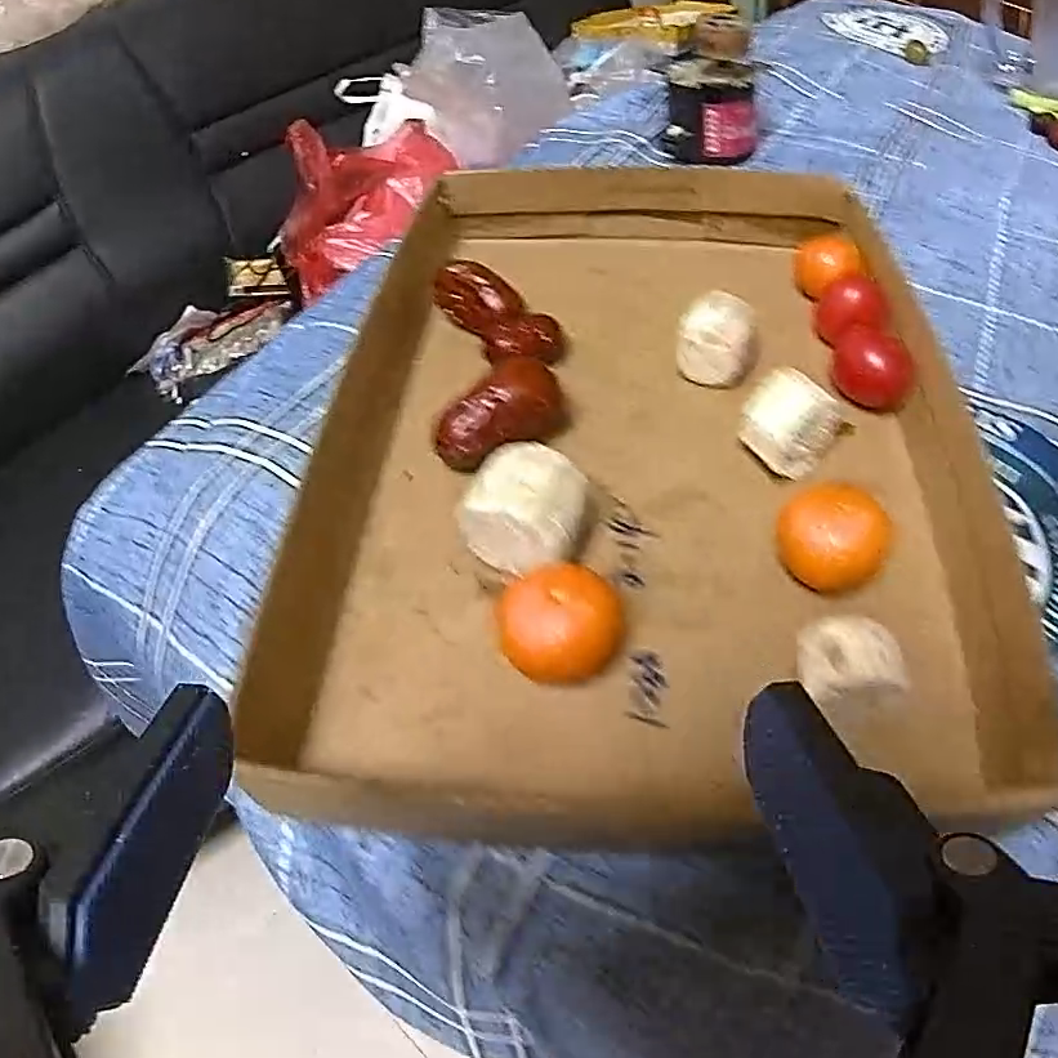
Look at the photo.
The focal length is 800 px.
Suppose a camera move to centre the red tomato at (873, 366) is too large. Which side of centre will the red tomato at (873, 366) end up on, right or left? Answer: left
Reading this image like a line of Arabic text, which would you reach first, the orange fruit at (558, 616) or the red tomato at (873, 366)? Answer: the red tomato
